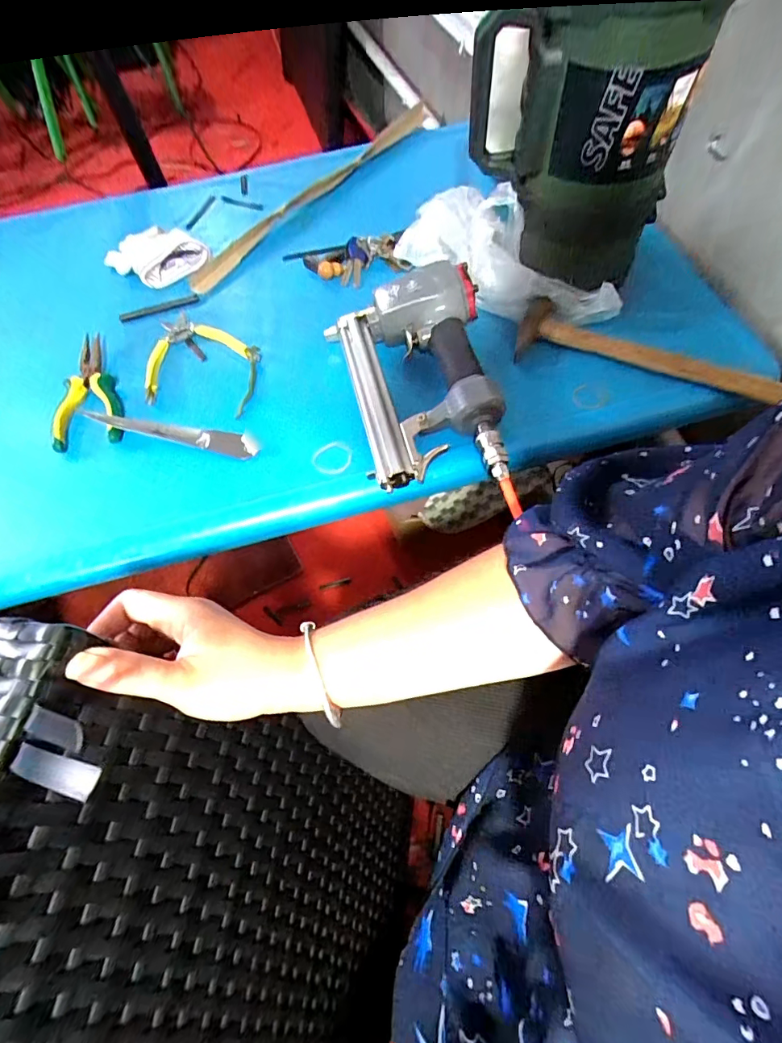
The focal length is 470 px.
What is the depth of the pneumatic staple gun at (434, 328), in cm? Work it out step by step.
Edges: (439, 261), (496, 479)
Actual size across the view ≈ 23.1 cm
Apparent size = sqrt((496 - 439)^2 + (479 - 261)^2) = 225 px
Distance = focal length * actual size / apparent size = 470 * 23.1 / 225 = 48.3 cm
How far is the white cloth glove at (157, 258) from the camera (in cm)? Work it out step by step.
Edges: (104, 258), (209, 258)
Actual size across the view ≈ 13.4 cm
Apparent size = 209 - 104 = 105 px
Distance = focal length * actual size / apparent size = 470 * 13.4 / 105 = 60.0 cm
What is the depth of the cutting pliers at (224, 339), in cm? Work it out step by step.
Edges: (148, 356), (257, 378)
Actual size across the view ≈ 12.5 cm
Apparent size = sqrt((257 - 148)^2 + (378 - 356)^2) = 111 px
Distance = focal length * actual size / apparent size = 470 * 12.5 / 111 = 52.9 cm
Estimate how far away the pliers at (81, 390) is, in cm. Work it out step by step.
Edges: (99, 336), (55, 451)
Actual size across the view ≈ 13.3 cm
Apparent size = sqrt((99 - 55)^2 + (451 - 336)^2) = 123 px
Distance = focal length * actual size / apparent size = 470 * 13.3 / 123 = 50.8 cm
